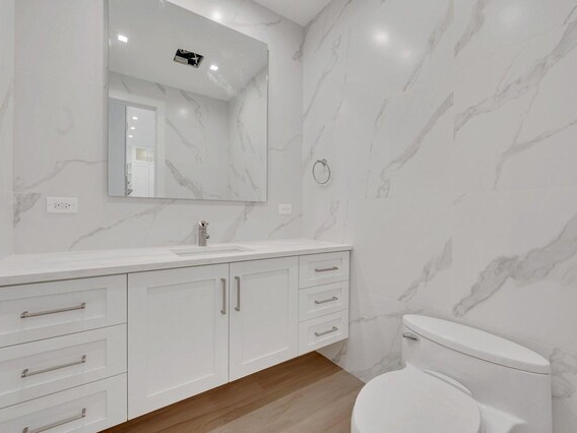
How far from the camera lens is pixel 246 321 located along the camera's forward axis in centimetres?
145

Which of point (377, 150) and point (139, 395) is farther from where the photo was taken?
point (377, 150)

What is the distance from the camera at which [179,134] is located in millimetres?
1771

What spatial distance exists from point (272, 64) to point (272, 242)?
141 cm

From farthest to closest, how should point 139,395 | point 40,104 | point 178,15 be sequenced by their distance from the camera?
point 178,15
point 40,104
point 139,395

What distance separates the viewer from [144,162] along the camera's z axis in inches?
65.3

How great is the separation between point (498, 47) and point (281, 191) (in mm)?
1510

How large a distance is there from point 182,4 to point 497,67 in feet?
6.13

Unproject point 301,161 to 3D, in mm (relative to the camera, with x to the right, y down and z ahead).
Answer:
(107, -470, 2337)

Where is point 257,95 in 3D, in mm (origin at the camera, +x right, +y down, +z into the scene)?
(-238, -929, 2096)

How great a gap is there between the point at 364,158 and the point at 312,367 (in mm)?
1515

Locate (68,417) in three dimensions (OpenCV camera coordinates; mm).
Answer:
(-833, 760, 1023)

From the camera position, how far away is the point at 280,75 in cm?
223

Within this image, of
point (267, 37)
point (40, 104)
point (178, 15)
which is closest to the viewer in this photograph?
point (40, 104)

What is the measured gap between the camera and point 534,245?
109cm

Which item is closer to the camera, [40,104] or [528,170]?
[528,170]

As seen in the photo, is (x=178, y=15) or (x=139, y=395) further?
(x=178, y=15)

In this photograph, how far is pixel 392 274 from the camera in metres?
1.63

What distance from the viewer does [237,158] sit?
6.61 ft

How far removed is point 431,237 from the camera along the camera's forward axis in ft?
4.73

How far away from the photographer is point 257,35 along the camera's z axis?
2098mm

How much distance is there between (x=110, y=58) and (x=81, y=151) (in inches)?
22.2

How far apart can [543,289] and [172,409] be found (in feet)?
6.22
